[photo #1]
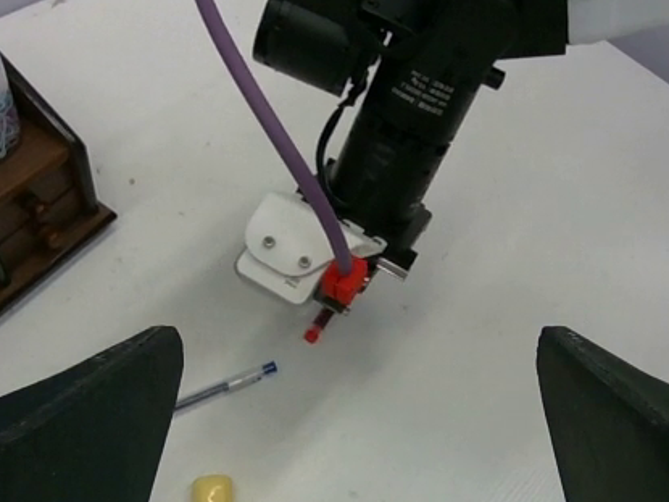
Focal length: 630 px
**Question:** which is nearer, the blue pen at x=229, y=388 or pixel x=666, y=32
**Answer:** The nearer one is the blue pen at x=229, y=388.

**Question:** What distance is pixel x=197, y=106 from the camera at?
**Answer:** Approximately 0.555 m.

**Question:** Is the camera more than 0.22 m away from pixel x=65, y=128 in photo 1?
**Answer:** Yes.

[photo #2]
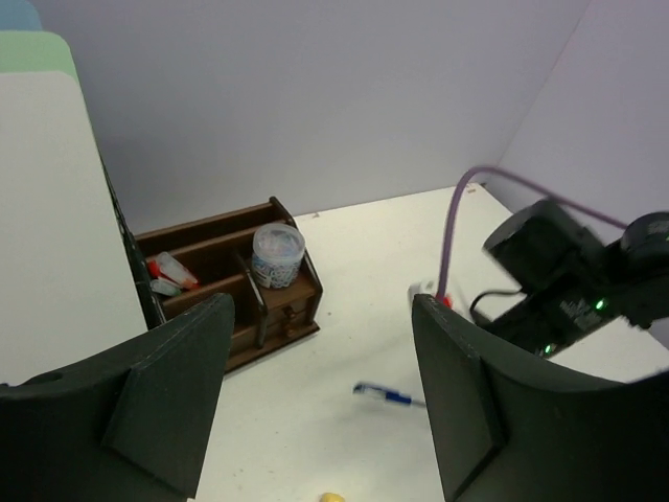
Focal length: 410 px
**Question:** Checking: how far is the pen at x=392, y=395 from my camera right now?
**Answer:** Its depth is about 0.500 m.

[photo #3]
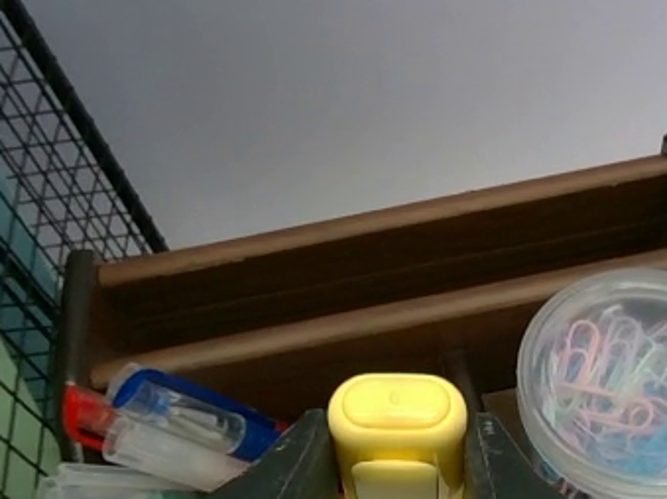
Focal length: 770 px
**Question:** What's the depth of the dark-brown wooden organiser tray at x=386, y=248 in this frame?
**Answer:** Close to 0.225 m.

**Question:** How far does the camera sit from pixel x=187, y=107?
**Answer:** Pixel x=187, y=107 sits about 0.346 m away.

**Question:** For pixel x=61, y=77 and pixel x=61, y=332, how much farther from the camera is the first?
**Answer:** The gap is 0.053 m.

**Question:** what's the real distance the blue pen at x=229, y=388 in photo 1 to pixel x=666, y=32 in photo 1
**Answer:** Best guess: 0.651 m.

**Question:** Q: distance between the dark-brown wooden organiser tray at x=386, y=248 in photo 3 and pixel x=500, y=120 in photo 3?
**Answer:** About 0.142 m apart.

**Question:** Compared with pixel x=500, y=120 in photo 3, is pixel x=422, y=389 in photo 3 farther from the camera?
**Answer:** No.

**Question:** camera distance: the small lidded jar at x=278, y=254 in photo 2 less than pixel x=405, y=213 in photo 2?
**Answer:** Yes.

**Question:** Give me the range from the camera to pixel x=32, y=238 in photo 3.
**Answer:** The camera is 0.229 m from pixel x=32, y=238 in photo 3.

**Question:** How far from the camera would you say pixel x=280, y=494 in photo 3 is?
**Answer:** I'd say 0.100 m.

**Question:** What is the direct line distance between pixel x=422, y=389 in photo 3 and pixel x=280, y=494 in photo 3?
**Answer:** Looks like 0.040 m.

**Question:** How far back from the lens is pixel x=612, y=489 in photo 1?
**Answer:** 0.098 m.

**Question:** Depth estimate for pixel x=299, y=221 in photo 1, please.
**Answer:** 0.298 m or so.

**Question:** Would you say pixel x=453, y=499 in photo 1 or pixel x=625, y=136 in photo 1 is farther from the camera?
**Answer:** Pixel x=625, y=136 in photo 1 is further away.

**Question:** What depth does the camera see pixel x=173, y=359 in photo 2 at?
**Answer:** I'd say 0.096 m.

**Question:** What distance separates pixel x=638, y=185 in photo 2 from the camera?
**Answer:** Around 0.735 m.

